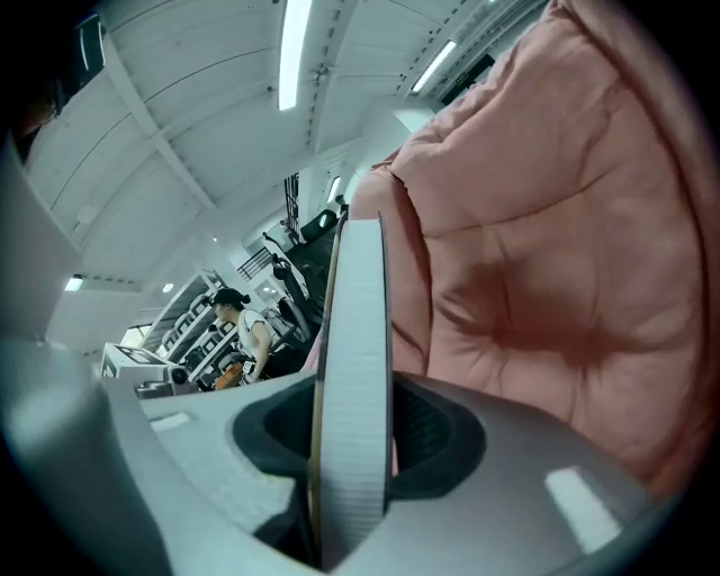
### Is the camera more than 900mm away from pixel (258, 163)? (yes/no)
Yes.

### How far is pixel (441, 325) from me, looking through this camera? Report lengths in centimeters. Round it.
Roughly 26cm.

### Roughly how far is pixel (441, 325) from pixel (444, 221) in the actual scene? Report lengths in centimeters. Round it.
Roughly 16cm.

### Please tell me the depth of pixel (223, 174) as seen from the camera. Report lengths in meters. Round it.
Roughly 1.80m.

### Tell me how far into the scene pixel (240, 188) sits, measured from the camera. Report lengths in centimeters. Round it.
Roughly 225cm.

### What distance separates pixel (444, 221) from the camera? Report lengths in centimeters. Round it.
Roughly 23cm.

